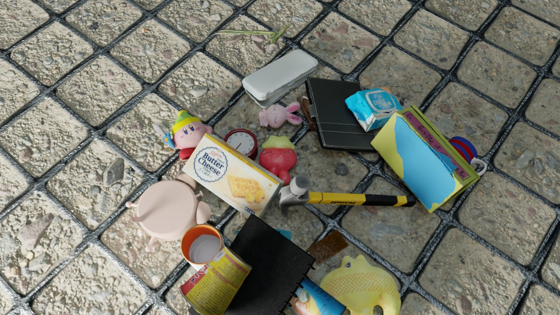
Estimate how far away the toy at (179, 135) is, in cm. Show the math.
Endpoints: (152, 124), (188, 158)
Physical size ≈ 12.0 cm
Size in pixels = √((188 − 152)² + (158 − 124)²) = 50 px
Focal length ≈ 400 px
Depth = focal length × physical size / size in pixels = 400 × 12.0 / 50 = 96.0 cm
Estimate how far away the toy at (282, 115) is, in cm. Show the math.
Endpoints: (258, 115), (299, 108)
Physical size ≈ 10.5 cm
Size in pixels = √((299 − 258)² + (115 − 108)²) = 42 px
Depth = focal length × physical size / size in pixels = 400 × 10.5 / 42 = 100.0 cm
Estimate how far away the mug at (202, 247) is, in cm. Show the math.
Endpoints: (184, 258), (216, 228)
Physical size ≈ 9.1 cm
Size in pixels = √((216 − 184)² + (258 − 228)²) = 44 px
Depth = focal length × physical size / size in pixels = 400 × 9.1 / 44 = 82.7 cm
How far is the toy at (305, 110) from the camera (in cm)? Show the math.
Endpoints: (299, 96), (314, 130)
Physical size ≈ 9.5 cm
Size in pixels = √((314 − 299)² + (130 − 96)²) = 37 px
Depth = focal length × physical size / size in pixels = 400 × 9.5 / 37 = 102.7 cm
